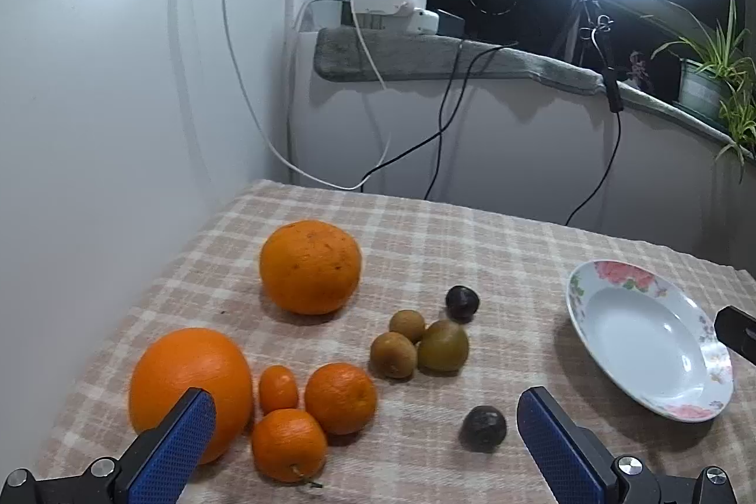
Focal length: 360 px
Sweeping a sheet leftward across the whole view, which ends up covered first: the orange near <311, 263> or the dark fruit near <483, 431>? the dark fruit
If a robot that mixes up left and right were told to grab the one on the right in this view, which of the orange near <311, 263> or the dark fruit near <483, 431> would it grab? the orange
